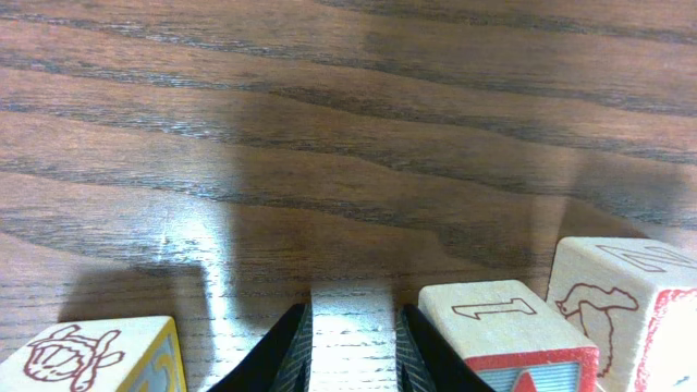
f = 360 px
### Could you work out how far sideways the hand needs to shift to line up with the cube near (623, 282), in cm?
right by 6.0

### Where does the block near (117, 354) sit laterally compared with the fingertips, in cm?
left by 5.1

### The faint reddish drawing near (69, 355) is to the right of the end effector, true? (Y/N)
N

